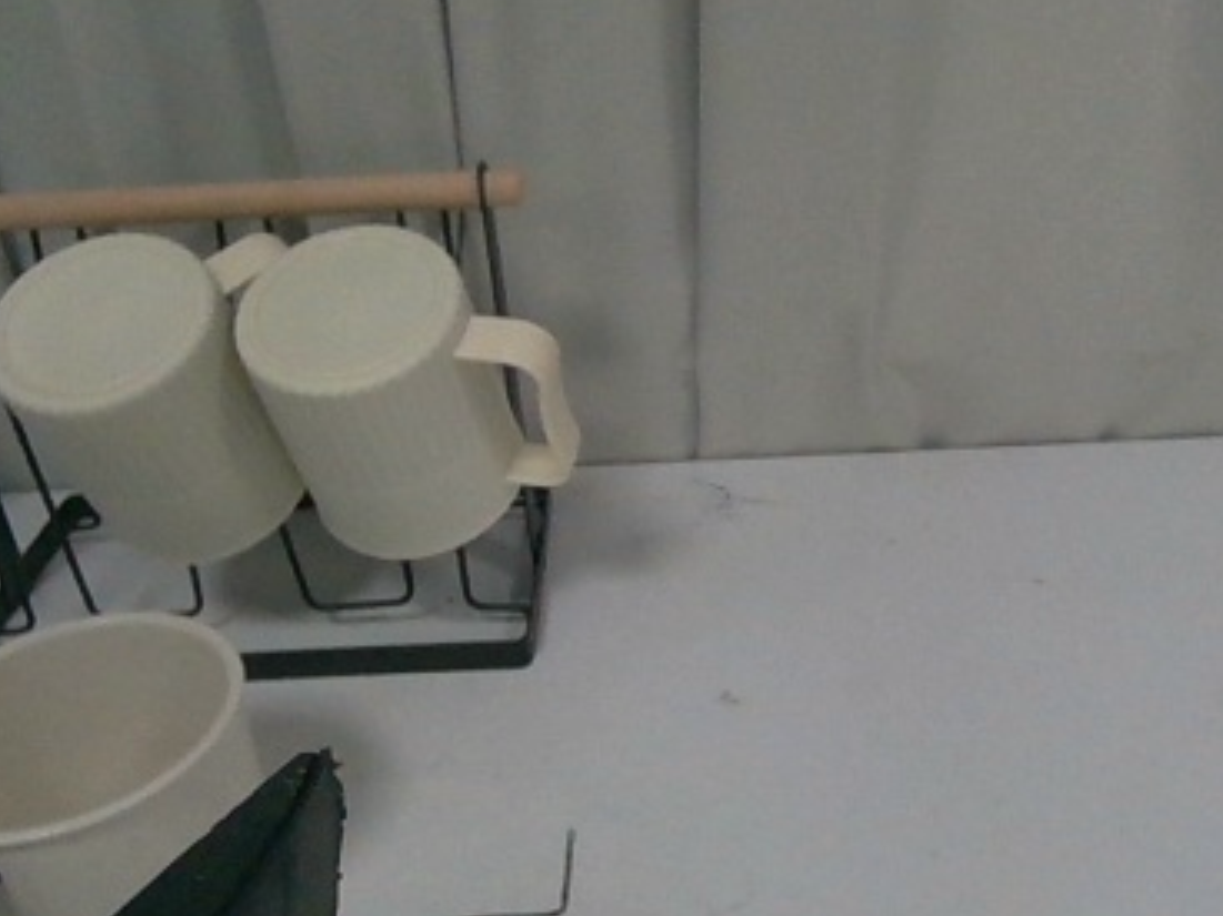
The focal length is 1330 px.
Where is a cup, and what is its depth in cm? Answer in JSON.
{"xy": [368, 348], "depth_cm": 41.8}
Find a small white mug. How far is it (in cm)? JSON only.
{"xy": [108, 344], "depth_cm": 41.6}
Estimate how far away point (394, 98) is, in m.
0.511
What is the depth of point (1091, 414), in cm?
64.4
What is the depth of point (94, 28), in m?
0.487
